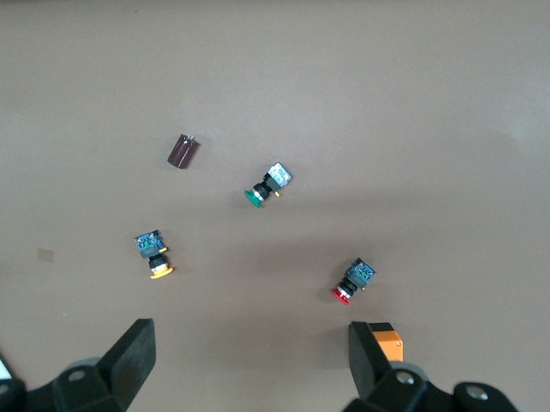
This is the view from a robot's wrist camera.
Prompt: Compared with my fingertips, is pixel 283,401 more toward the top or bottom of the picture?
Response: Pixel 283,401 is nearer the bottom of the picture than the fingertips.

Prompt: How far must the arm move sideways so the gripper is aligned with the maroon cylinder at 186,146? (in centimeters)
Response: Something like 13.3 centimeters left.

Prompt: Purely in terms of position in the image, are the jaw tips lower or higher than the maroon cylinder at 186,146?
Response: In the image, the jaw tips appear lower than the maroon cylinder at 186,146.

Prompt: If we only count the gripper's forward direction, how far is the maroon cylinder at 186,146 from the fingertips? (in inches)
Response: About 15.5 inches.

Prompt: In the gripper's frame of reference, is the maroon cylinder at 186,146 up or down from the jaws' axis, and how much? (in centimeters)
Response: Move the gripper 11.4 centimeters up.

